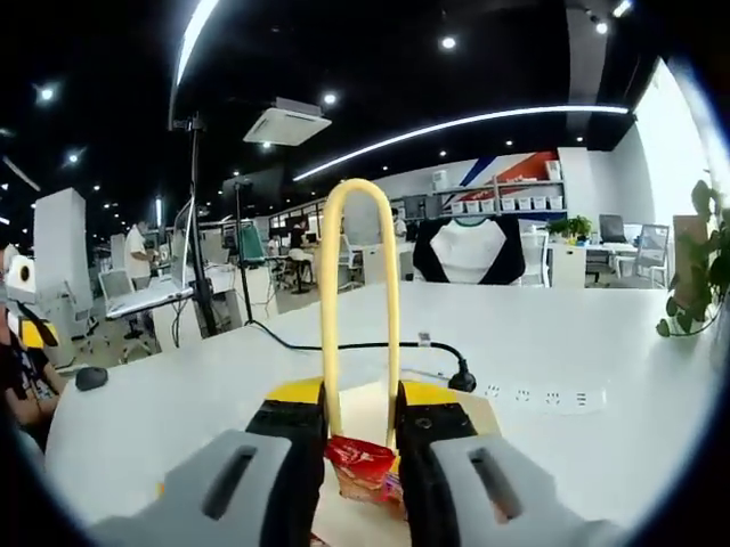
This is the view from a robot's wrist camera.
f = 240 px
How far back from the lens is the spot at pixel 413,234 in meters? 4.74
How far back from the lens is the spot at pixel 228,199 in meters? 1.66
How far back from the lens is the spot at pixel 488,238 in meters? 0.84
